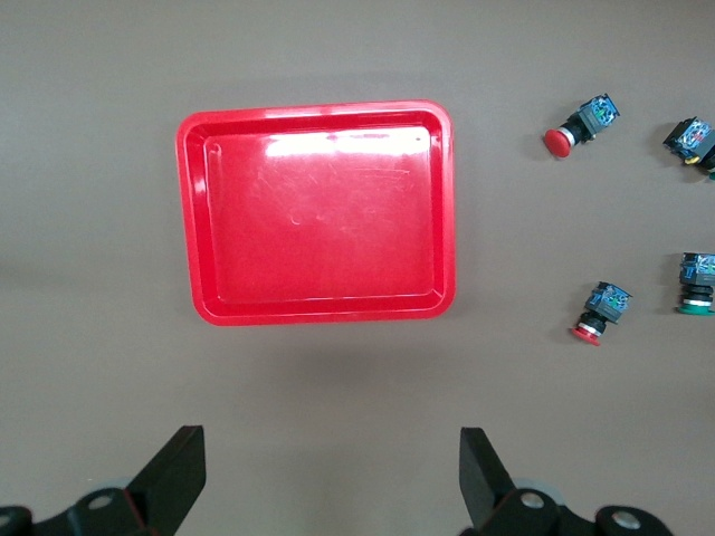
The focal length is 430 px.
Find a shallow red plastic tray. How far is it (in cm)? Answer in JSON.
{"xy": [318, 207], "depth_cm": 55.1}
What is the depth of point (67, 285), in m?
0.576
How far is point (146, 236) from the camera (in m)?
0.563
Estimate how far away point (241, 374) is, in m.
0.593
